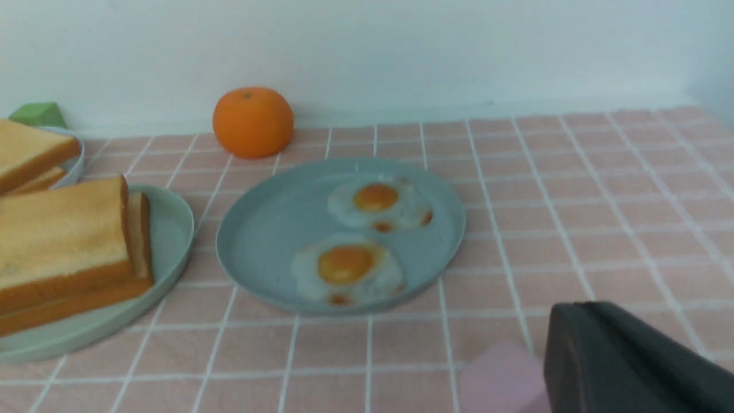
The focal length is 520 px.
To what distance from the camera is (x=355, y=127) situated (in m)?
0.55

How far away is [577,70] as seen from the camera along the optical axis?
0.52 metres

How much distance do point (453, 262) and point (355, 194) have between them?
0.11 meters

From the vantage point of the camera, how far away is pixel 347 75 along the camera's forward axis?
53.3 cm

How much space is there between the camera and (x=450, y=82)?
0.53 meters

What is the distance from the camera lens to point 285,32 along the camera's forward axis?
0.51 metres

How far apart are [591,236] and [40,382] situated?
1.236 feet

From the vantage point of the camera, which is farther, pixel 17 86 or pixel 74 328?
pixel 17 86

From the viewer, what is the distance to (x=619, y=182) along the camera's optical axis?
1.443 feet

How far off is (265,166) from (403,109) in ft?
0.53

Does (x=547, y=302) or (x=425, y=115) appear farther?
(x=425, y=115)

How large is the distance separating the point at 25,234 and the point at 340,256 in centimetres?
21.5

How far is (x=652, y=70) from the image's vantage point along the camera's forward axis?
51.9 cm

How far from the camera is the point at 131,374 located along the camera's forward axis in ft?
1.03

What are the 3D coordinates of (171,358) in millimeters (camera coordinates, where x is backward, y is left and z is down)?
(-320, 126, 87)

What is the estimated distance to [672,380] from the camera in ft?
0.28

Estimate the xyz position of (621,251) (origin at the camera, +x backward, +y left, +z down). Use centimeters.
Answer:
(-37.0, -17.2, 2.5)

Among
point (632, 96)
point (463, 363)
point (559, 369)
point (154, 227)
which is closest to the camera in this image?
point (559, 369)

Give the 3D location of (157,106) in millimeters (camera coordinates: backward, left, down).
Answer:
(-566, 239, -118)

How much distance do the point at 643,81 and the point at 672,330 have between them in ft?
1.02

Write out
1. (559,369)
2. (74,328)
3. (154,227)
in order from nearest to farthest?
(559,369)
(74,328)
(154,227)

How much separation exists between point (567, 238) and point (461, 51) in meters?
0.23

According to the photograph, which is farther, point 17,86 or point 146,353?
point 17,86
